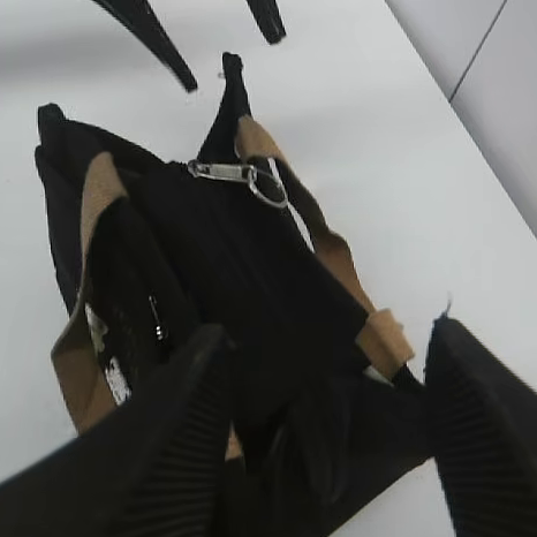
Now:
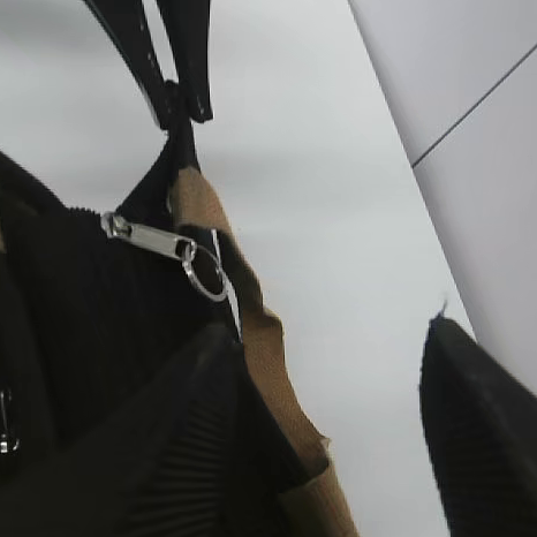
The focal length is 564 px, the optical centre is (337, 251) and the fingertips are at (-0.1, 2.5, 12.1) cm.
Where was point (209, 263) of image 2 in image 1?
[268, 181]
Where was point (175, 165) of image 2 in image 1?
[235, 116]
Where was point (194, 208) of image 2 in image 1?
[253, 144]
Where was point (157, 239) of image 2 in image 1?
[228, 170]
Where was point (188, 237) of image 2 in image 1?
[249, 165]
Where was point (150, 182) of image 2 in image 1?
[217, 132]
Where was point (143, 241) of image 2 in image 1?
[218, 174]
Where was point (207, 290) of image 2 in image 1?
[270, 200]
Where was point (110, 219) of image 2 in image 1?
[193, 165]
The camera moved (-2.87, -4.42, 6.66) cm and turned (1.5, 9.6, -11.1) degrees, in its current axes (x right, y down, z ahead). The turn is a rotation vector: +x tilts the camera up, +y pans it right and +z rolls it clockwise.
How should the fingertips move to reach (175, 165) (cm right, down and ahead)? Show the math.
Match in image 1: (235, 116)
Lens distortion: small
Corrected for the turn = (235, 116) rotated by (-1.5, -9.6, 11.1) degrees = (163, 99)
Disparity in y = 99 - 165 = -66 px
Pixels from centre = 99 - 251 = -152 px
Depth = (focal length × move down - pixels from centre × move ahead) / disparity = (564 × (-4.42) - (-152) × 6.66) / (-66) = (-2492.88 - (-1012.32)) / (-66) = -1480.56 / (-66) = 22.4 cm
Right of the camera = (x - centre x) × depth / focal length = (175 - 337) × 22.4 / 564 = -6.4 cm
Down from the camera = (y - centre y) × depth / focal length = (165 - 251) × 22.4 / 564 = -3.4 cm
Offset = (right, down, depth) - fingertips = (-6.4, -3.4, 22.4) - (-0.1, 2.5, 12.1) = (-6.3, -5.9, 10.3) cm
Would closing now pinch that exact spot? no
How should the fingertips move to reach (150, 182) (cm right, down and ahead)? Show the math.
Match in image 1: (217, 132)
Lens distortion: small
Corrected for the turn = (217, 132) rotated by (-1.5, -9.6, 11.1) degrees = (141, 111)
Disparity in y = 111 - 182 = -71 px
Pixels from centre = 111 - 251 = -140 px
Depth = (focal length × move down - pixels from centre × move ahead) / disparity = (564 × (-4.42) - (-140) × 6.66) / (-71) = (-2492.88 - (-932.4)) / (-71) = -1560.48 / (-71) = 22.0 cm
Right of the camera = (x - centre x) × depth / focal length = (150 - 337) × 22.0 / 564 = -7.3 cm
Down from the camera = (y - centre y) × depth / focal length = (182 - 251) × 22.0 / 564 = -2.7 cm
Offset = (right, down, depth) - fingertips = (-7.3, -2.7, 22.0) - (-0.1, 2.5, 12.1) = (-7.2, -5.2, 9.9) cm
Would closing now pinch that exact spot? no
